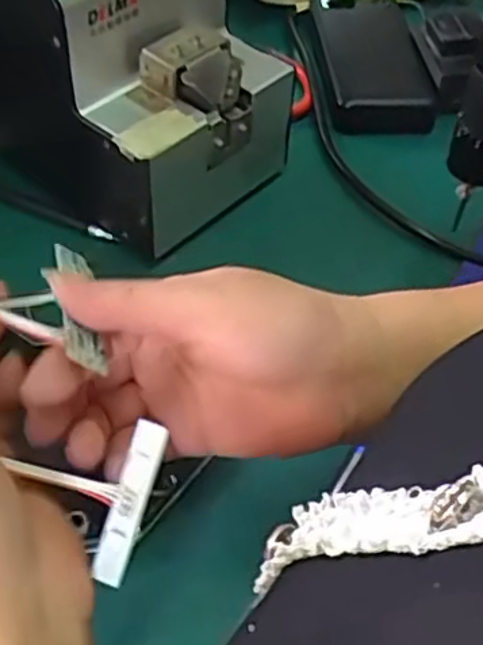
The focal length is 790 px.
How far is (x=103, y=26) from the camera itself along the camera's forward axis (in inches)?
16.15

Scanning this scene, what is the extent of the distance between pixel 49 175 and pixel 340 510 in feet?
1.06

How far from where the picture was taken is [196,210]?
46.8 centimetres

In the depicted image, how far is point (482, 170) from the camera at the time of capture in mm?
434

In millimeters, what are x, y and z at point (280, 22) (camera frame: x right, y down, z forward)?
(32, -248, 649)

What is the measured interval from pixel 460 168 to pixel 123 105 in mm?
192

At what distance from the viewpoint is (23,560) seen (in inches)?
9.52

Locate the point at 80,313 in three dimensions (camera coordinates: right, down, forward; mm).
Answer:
(-58, -3, 289)

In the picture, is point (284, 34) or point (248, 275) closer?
point (248, 275)

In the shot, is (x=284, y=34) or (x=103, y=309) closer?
(x=103, y=309)

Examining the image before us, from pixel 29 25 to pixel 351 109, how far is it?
23.9 cm

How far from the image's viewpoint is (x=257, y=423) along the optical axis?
32.0 centimetres

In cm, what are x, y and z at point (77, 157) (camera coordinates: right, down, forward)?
(-9.2, -9.3, 44.5)

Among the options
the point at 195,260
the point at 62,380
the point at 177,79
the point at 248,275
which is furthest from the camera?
the point at 195,260

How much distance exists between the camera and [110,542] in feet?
0.86

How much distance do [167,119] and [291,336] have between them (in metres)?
0.19

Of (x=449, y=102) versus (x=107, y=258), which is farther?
(x=449, y=102)

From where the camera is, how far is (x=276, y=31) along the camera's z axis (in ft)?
2.11

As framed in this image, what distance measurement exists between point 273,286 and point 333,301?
2.4 centimetres

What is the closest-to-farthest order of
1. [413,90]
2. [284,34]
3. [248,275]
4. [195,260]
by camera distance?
1. [248,275]
2. [195,260]
3. [413,90]
4. [284,34]

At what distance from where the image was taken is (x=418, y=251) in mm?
489

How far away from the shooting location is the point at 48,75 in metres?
0.42

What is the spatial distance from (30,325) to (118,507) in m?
0.07
